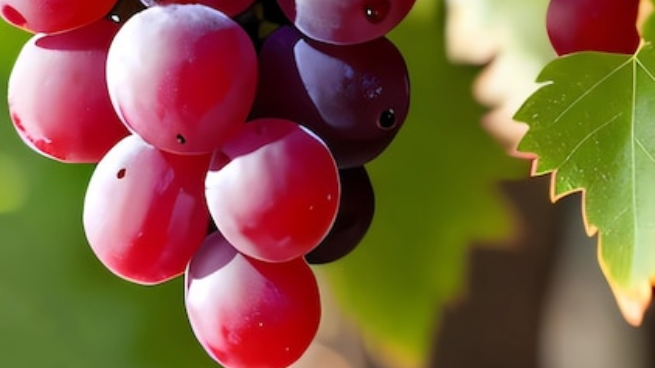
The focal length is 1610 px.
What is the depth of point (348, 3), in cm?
23.0
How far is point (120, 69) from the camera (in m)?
0.229
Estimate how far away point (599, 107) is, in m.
0.257
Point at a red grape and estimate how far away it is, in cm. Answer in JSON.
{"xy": [250, 308], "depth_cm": 23.4}
